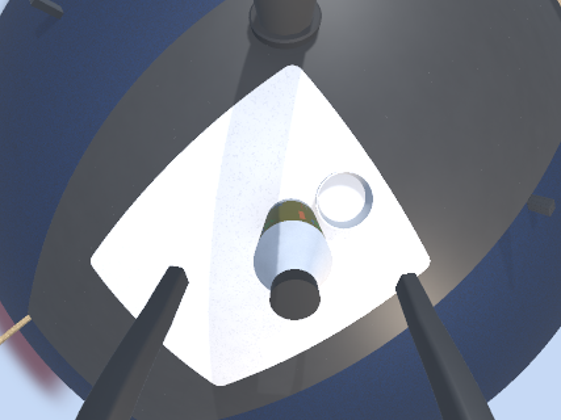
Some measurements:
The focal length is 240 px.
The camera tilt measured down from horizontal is 77°.
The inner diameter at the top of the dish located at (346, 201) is 0.066 meters.
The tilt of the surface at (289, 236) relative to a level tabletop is 61°.
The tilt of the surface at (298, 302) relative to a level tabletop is 0°.
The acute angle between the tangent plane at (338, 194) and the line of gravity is 90°.
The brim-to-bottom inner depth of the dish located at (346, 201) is 0.018 meters.
